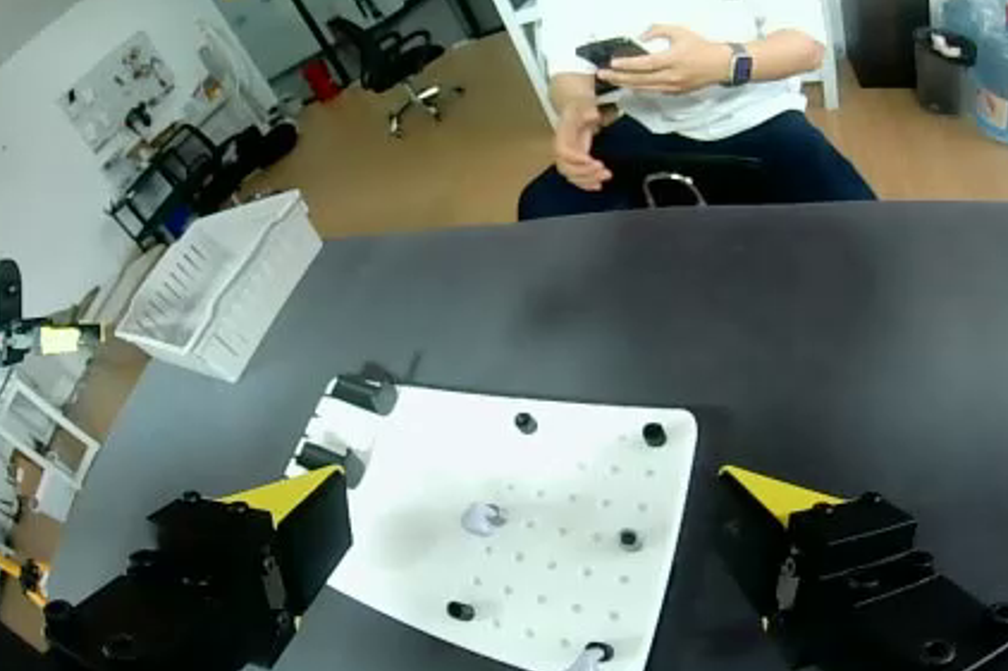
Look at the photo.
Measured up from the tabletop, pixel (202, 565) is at 21.5 cm.
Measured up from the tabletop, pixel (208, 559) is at 21.5 cm.
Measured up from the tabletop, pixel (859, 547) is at 17.1 cm.
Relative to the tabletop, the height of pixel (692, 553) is 0.0 cm.
